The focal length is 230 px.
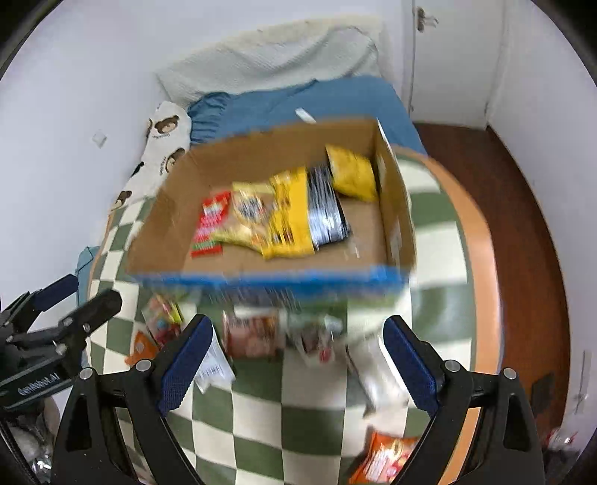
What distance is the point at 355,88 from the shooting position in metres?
0.967

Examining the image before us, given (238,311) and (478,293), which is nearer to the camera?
(478,293)

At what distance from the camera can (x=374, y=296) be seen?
0.758 ft

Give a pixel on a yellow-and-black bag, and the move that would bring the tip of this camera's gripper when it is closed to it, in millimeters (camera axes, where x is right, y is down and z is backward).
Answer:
(299, 215), offset (4, -85, -152)

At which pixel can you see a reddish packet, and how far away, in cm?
[252,332], 27.3 cm

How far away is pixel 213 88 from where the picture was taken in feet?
3.613

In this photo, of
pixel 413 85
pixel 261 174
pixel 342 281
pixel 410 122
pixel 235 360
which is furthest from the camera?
pixel 413 85

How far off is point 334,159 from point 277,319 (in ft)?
0.751

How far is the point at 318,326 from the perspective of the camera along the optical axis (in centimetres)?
25.9

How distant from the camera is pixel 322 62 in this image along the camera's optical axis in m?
0.971

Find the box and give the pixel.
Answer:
(269, 278)

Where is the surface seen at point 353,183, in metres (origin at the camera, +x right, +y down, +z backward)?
(0.078, -0.093, -0.287)

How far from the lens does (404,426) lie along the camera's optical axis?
18.9 cm

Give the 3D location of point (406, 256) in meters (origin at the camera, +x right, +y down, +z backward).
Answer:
(0.097, 0.002, -0.184)

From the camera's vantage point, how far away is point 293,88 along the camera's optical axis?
1.061m

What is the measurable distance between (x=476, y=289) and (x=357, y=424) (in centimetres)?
20.7

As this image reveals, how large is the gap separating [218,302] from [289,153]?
242 millimetres

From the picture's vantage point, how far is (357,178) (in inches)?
11.12

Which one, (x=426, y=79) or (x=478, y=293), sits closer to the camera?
(x=478, y=293)

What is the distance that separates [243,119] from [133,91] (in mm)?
745

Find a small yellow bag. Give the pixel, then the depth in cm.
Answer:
(353, 172), 28.0 cm

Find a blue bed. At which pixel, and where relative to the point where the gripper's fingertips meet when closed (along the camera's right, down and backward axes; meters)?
[336,101], offset (0.207, -0.797, -0.819)
